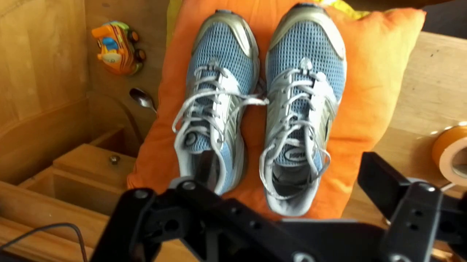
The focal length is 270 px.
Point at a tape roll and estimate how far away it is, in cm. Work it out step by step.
Location: (450, 146)
Endpoints: (449, 129), (449, 181)
Apparent span = 181 - 129 = 52 px
Real span: about 10.6 cm
Distance = focal length * real span / apparent span = 270 * 10.6 / 52 = 55.0 cm
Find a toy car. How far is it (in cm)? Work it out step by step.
Location: (122, 58)
Endpoints: (97, 57), (137, 41)
Apparent span = sqrt((137 - 97)^2 + (57 - 41)^2) = 43 px
Real span: about 9.3 cm
Distance = focal length * real span / apparent span = 270 * 9.3 / 43 = 58.4 cm
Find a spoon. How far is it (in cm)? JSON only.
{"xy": [138, 95], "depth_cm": 66.6}
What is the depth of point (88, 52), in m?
0.661
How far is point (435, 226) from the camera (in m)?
0.085
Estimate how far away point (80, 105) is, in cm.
68.4
